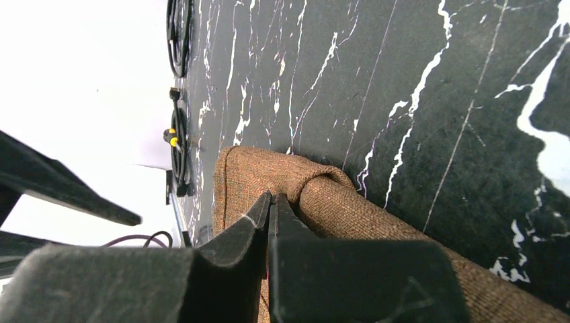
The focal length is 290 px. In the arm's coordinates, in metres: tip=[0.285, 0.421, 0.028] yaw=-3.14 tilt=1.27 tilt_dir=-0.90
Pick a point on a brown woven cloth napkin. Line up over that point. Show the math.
Brown woven cloth napkin: at (254, 171)
Going straight down, the gripper lands at: (293, 197)
Gap right in the picture ≈ -0.012 m
Gap up in the picture ≈ 0.013 m
Picture right, in the arm's axes = (cos(yaw), sin(yaw)) = (cos(-3.14), sin(-3.14)) = (-1.000, -0.002)
Picture up, in the arm's axes = (-sin(yaw), cos(yaw)) = (0.002, -1.000)
Move = gap right × picture right + gap up × picture up = -0.012 × (-1.000, -0.002) + 0.013 × (0.002, -1.000) = (0.012, -0.013) m
New position = tip + move = (0.285, 0.421) + (0.012, -0.013) = (0.297, 0.408) m
Distance to move = √(0.012² + (-0.013)²) = 0.018 m
Lined up before moving (within 0.02 m)? 0.018 < 0.02, so yes
